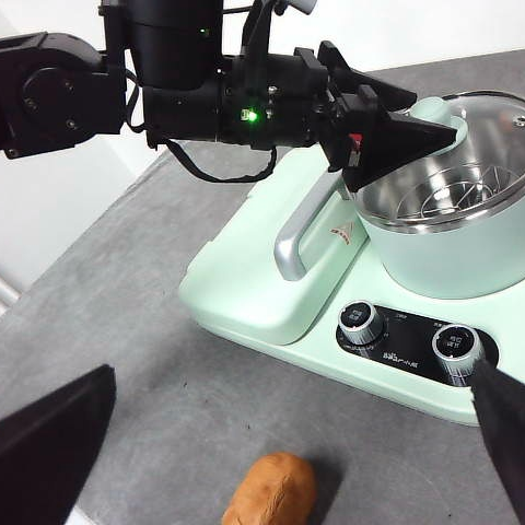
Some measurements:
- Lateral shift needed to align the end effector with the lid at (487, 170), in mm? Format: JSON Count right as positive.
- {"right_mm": 166}
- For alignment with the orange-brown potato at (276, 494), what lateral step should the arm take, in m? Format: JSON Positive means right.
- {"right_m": -0.013}
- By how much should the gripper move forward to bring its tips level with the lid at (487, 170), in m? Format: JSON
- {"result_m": 0.318}
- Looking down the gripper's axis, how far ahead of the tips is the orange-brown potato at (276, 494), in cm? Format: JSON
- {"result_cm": 17.3}
